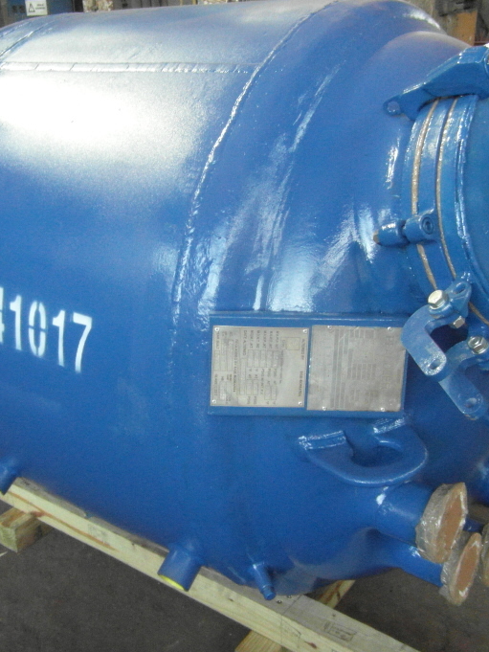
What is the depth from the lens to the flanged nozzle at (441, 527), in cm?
137.0
